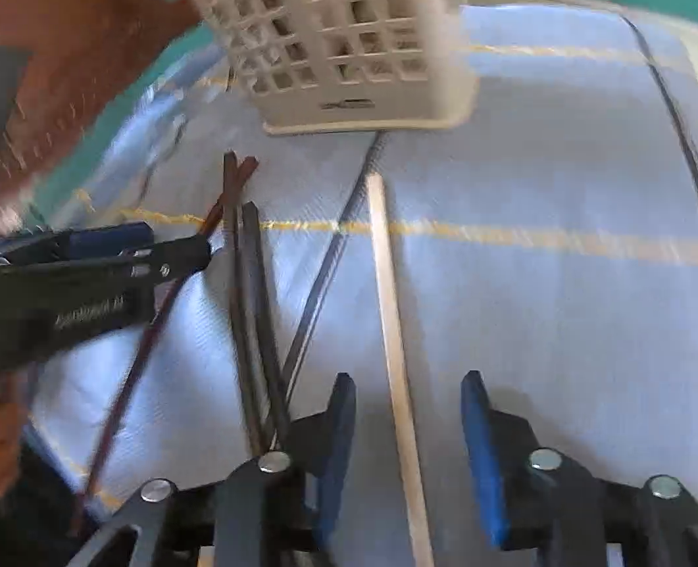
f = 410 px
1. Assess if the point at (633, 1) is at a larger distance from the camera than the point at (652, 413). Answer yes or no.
yes
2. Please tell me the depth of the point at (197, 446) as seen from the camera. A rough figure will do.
It's roughly 15 cm from the lens.
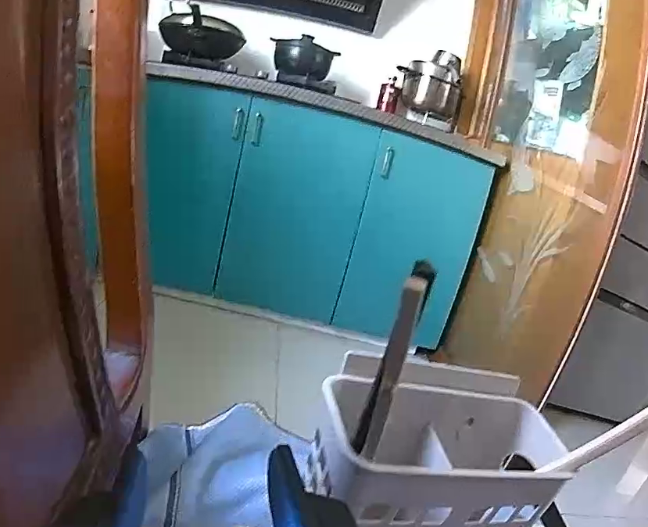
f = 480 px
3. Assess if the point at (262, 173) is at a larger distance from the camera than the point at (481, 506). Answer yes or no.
yes
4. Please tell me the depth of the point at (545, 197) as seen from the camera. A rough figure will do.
It's roughly 132 cm from the lens.
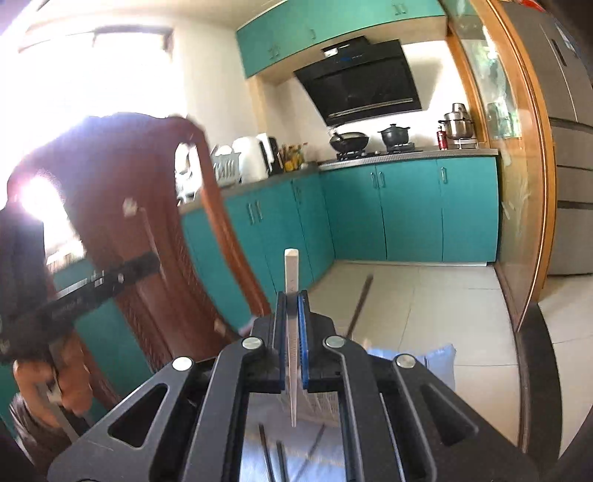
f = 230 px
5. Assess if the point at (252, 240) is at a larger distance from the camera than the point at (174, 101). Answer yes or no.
no
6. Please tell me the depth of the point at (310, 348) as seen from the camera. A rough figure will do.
It's roughly 8 cm from the lens.
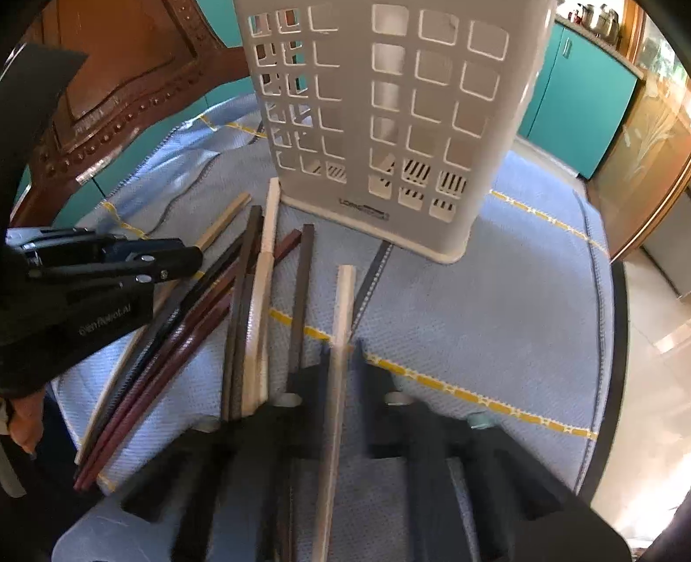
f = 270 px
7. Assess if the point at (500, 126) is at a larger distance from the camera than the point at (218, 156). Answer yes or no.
no
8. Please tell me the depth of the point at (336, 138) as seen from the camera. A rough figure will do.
It's roughly 12 cm from the lens.
